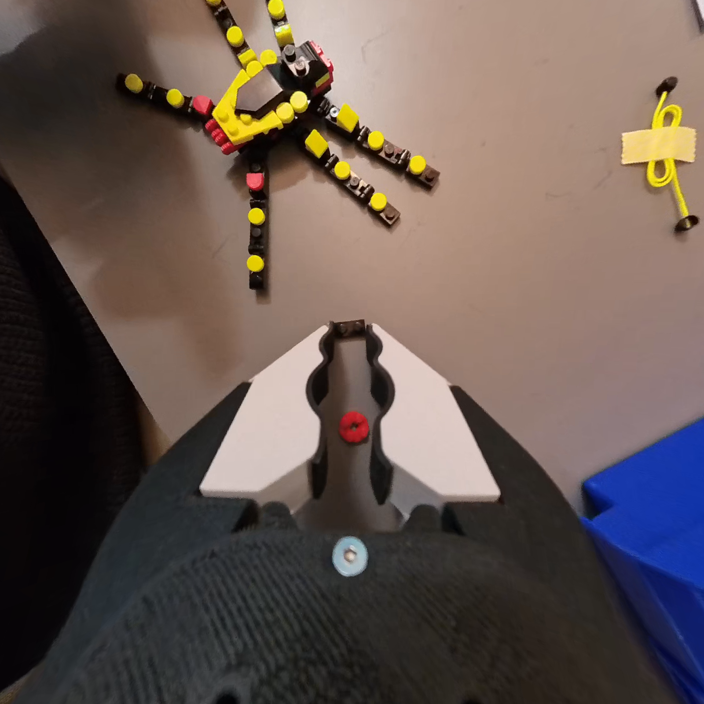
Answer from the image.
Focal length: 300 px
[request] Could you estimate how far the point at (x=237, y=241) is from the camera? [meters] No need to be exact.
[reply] Approximately 0.16 meters.
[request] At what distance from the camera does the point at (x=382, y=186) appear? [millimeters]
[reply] Approximately 156 millimeters.
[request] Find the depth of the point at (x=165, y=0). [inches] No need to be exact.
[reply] Approximately 6 inches.
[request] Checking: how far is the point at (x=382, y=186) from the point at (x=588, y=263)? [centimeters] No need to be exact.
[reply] Approximately 11 centimeters.
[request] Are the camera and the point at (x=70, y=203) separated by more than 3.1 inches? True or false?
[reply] True.
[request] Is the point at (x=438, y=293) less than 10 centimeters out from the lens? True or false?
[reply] False.
